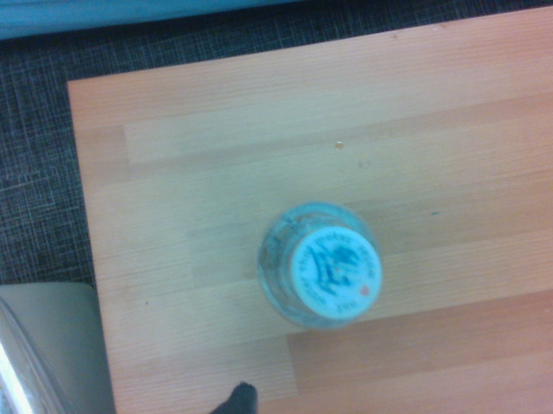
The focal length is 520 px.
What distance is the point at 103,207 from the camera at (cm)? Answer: around 40cm
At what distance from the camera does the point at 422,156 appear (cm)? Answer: around 41cm
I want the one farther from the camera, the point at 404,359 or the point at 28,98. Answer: the point at 28,98
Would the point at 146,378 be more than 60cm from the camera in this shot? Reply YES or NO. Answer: NO
